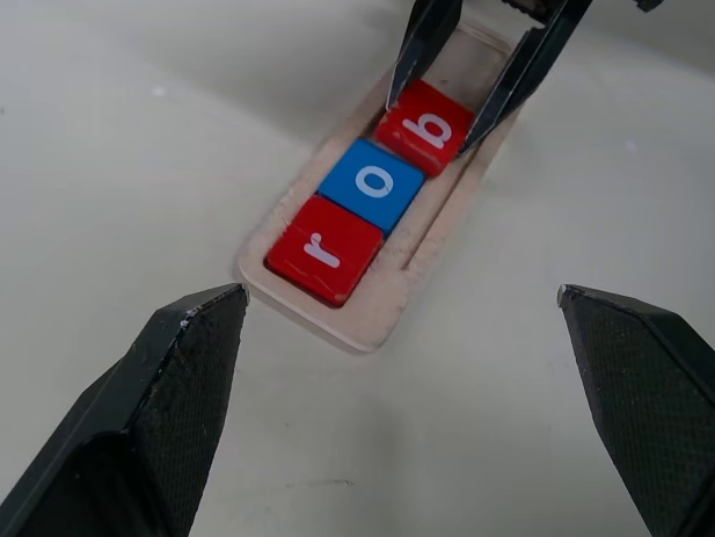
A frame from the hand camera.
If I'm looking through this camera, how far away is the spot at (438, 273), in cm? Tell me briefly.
Close to 16.4 cm.
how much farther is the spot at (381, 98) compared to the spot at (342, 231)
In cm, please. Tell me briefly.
Close to 3.3 cm.
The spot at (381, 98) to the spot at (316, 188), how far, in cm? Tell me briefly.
Looks like 5.6 cm.
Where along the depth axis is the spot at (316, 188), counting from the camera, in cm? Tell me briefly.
Its depth is about 16.6 cm.
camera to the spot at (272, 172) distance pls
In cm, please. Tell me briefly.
Around 17.9 cm.
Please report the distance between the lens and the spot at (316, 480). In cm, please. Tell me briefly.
Depth: 13.3 cm.
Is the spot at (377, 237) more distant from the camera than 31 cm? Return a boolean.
false
